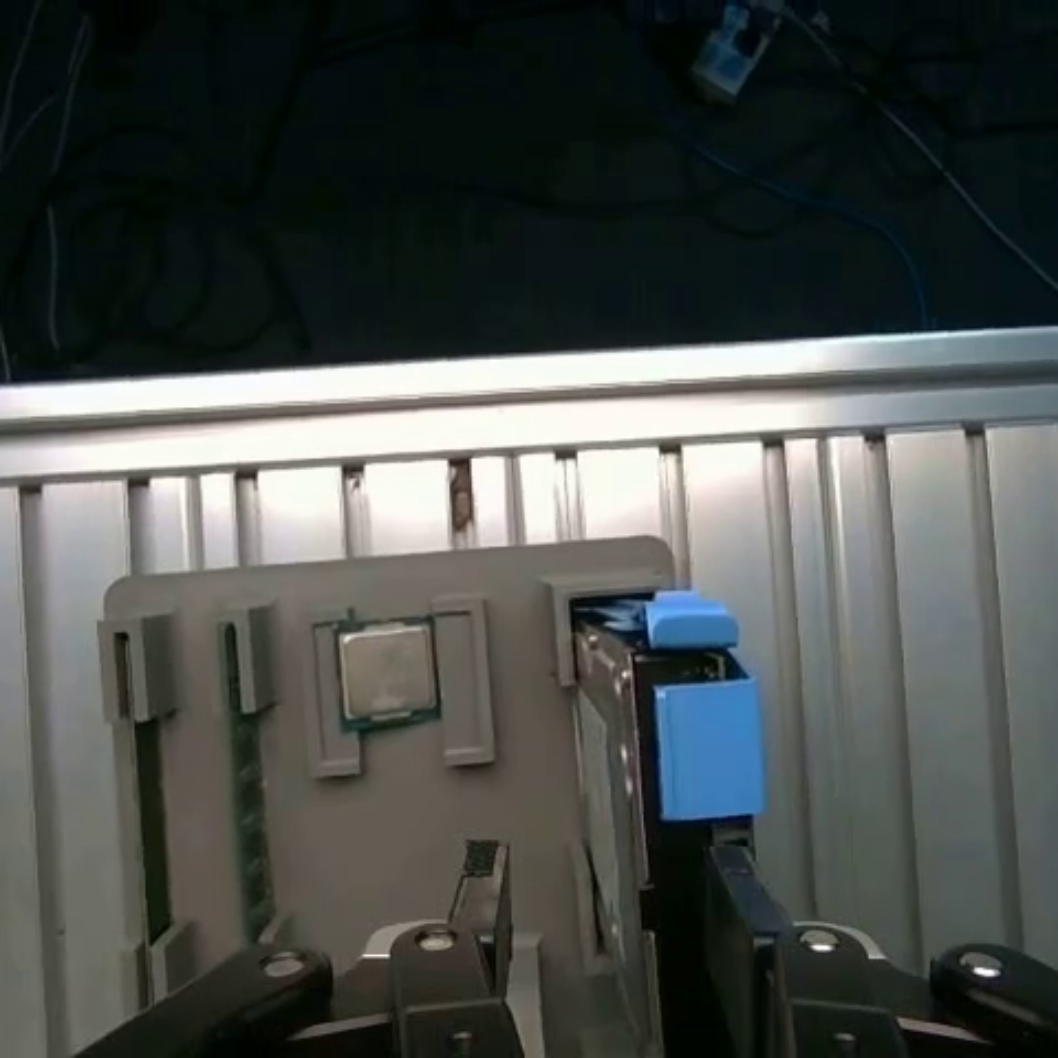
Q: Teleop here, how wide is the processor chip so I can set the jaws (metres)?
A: 0.034 metres.
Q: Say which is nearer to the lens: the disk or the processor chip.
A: The disk.
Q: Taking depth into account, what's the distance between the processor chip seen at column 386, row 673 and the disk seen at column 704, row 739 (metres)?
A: 0.166 metres.
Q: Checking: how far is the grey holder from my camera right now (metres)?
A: 0.315 metres.
